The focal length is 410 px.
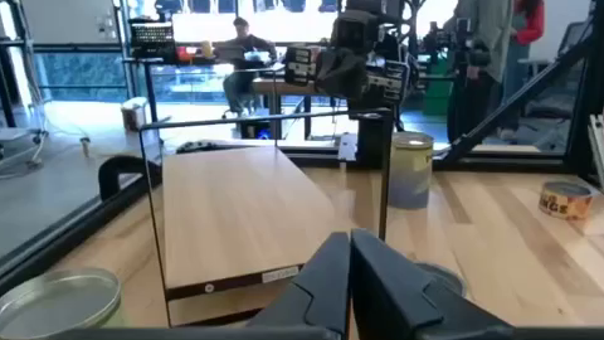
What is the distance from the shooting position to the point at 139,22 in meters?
3.761

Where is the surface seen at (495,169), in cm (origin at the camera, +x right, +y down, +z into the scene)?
(34.4, -0.1, 71.8)

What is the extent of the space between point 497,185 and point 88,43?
430.8 cm

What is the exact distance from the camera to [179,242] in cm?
40.7

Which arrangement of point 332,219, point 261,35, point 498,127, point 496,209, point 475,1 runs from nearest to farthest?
1. point 332,219
2. point 496,209
3. point 498,127
4. point 475,1
5. point 261,35

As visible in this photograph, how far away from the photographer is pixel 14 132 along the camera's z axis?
3.477 meters

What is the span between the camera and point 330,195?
63.6 cm

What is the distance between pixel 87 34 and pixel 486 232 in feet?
14.467

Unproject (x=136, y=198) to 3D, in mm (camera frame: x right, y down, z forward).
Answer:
(-252, 43, 624)

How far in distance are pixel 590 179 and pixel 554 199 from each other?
0.635ft

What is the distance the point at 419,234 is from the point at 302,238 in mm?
178

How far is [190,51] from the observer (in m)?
3.770

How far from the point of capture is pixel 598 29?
0.631 meters

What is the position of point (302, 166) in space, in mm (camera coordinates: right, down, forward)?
(1, -5, 762)

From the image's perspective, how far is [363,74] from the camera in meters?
0.541

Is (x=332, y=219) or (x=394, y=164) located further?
(x=394, y=164)

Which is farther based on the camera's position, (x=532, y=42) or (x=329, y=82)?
(x=532, y=42)

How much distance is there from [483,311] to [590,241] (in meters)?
0.535

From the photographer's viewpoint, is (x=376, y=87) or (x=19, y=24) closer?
(x=376, y=87)

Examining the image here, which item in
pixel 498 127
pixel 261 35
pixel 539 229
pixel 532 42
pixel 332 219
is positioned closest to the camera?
pixel 332 219

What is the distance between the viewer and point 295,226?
0.439m

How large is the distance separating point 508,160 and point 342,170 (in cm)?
30.0

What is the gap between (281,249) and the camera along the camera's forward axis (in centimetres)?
39.3
